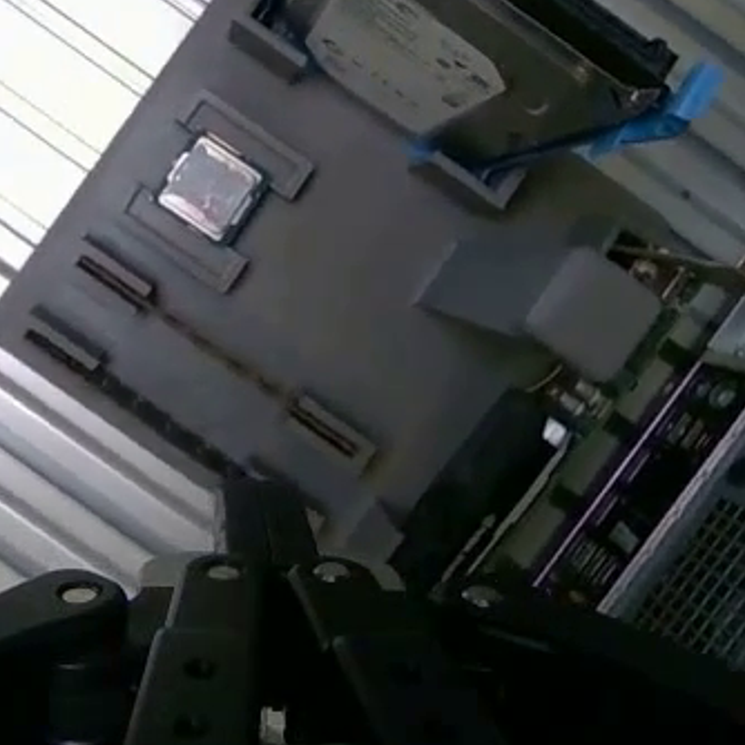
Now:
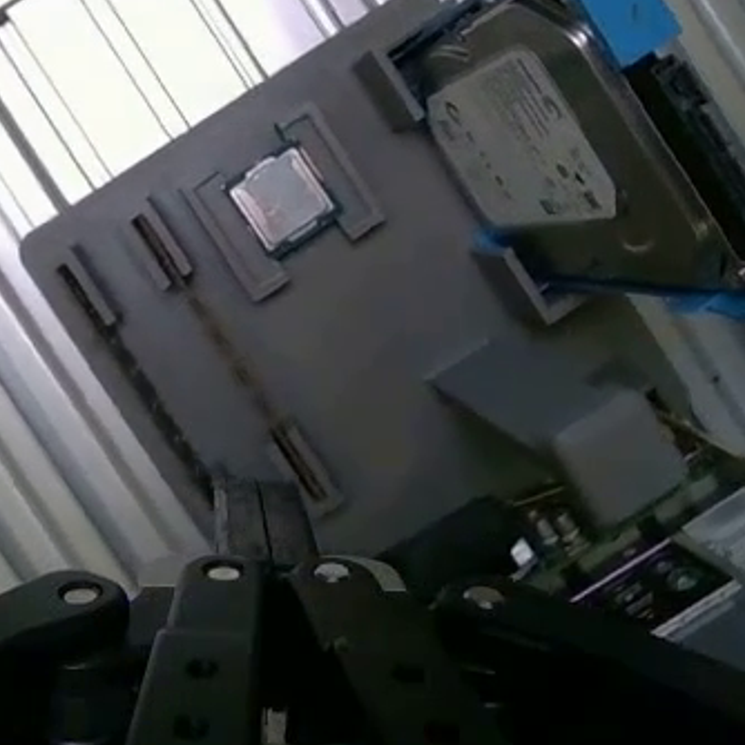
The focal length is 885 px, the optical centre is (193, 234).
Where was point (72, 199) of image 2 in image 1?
[18, 264]
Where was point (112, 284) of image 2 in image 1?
[85, 329]
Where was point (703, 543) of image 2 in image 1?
[732, 352]
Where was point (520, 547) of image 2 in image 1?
[551, 428]
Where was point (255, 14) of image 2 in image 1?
[119, 25]
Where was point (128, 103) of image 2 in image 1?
[35, 154]
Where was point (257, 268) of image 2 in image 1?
[213, 262]
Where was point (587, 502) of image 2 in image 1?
[581, 368]
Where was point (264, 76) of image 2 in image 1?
[151, 80]
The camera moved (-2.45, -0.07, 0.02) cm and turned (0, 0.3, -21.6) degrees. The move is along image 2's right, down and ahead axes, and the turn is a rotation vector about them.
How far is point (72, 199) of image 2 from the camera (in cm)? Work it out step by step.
In image 1: (18, 264)
Lens distortion: small
Corrected for the turn = (18, 264) rotated by (0, -0.3, 21.6) degrees = (15, 197)
Shift in x = 15 − 72 = -57 px
Pixels from centre = 15 − 193 = -178 px
Depth = (focal length × move right − pixels from centre × move ahead) / shift = (885 × (-2.45) − (-178) × 0.02) / (-57) = (-2168.25 − (-3.56)) / (-57) = -2164.69 / (-57) = 38.0 cm
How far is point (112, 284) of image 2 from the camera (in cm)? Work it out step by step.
In image 1: (85, 329)
Lens distortion: small
Corrected for the turn = (85, 329) rotated by (0, -0.3, 21.6) degrees = (53, 282)
Shift in x = 53 − 112 = -59 px
Pixels from centre = 53 − 193 = -140 px
Depth = (focal length × move right − pixels from centre × move ahead) / shift = (885 × (-2.45) − (-140) × 0.02) / (-59) = (-2168.25 − (-2.8)) / (-59) = -2165.45 / (-59) = 36.7 cm
